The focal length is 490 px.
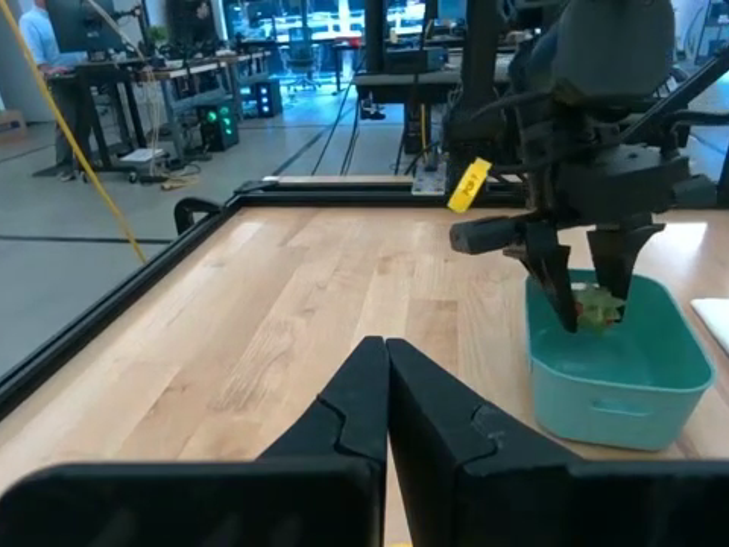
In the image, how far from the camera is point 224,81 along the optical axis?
5001 mm

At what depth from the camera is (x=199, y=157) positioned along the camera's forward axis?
473.2 cm

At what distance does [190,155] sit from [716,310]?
16.214 feet

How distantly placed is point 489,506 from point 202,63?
511.4 centimetres

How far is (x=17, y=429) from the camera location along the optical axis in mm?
358

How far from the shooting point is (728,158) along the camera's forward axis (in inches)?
27.13

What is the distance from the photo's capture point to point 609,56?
0.27 m

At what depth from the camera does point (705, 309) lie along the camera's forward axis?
1.513 ft

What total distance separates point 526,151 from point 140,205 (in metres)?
3.79

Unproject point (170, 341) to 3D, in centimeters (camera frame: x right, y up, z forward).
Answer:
(-18.6, -6.5, 46.3)

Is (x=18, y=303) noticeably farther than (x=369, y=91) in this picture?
Yes

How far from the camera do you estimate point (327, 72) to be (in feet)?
17.05

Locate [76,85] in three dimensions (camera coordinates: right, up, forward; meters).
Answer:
(-2.302, 1.500, 3.819)

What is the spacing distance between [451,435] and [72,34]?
4.60m

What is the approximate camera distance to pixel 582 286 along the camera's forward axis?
15.10 inches

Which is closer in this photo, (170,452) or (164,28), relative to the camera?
(170,452)

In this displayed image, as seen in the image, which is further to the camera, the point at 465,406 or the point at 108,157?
the point at 108,157

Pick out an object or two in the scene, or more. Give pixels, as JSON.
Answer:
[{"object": "tub", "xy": [614, 373]}]
